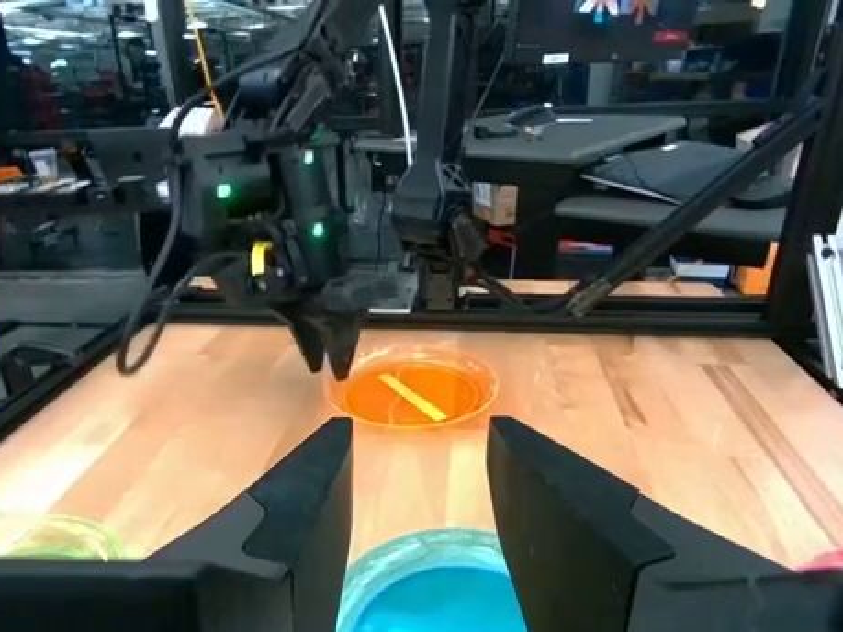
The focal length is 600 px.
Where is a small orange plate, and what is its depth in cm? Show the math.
Location: (417, 386)
Opposite edges: (327, 388), (496, 388)
Size in pixels = 496 - 327 = 169 px
True size ≈ 15.9 cm
Distance from the camera = focal length × true size / size in pixels = 600 × 15.9 / 169 = 56.4 cm
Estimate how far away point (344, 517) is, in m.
0.089
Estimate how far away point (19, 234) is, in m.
3.511
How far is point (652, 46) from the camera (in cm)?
109.3
